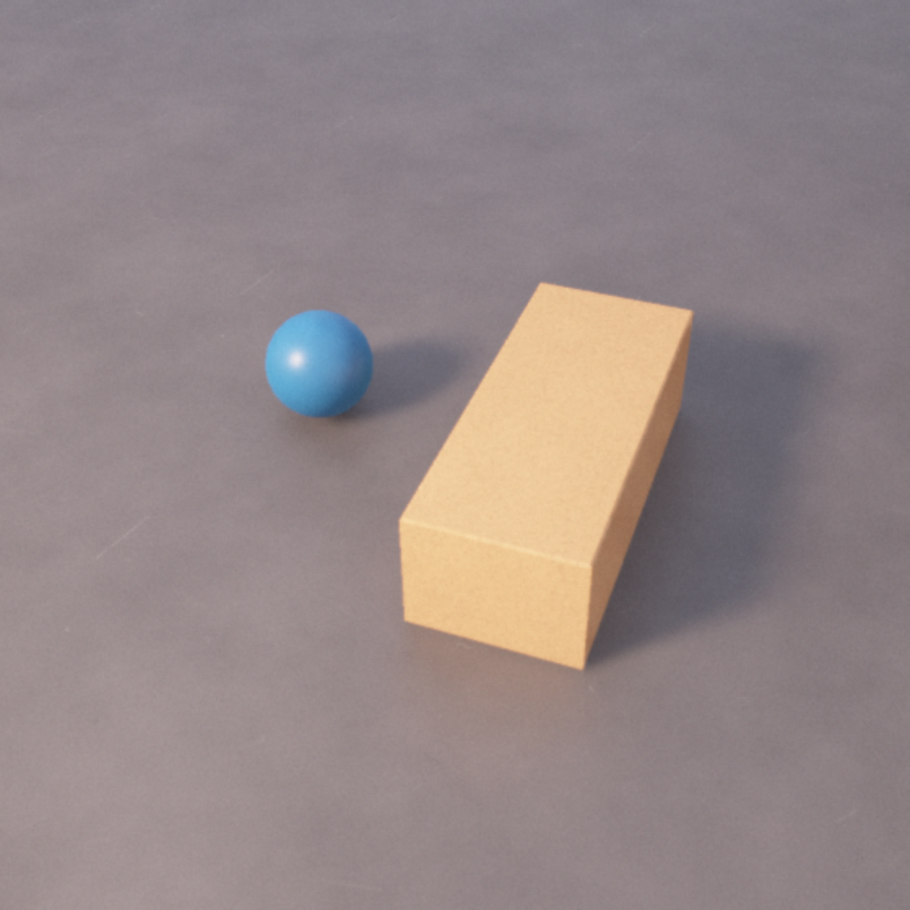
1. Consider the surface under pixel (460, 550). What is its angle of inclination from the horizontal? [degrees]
About 90°
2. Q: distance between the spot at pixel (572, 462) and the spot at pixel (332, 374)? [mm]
About 106 mm
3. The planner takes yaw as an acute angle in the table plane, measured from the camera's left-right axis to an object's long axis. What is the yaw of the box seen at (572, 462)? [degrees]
About 70°
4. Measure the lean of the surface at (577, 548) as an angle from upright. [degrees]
About 90°
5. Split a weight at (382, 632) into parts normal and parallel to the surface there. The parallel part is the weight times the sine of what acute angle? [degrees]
About 0°
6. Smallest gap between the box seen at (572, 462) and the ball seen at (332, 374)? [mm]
About 51 mm
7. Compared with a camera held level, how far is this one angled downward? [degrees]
About 40°
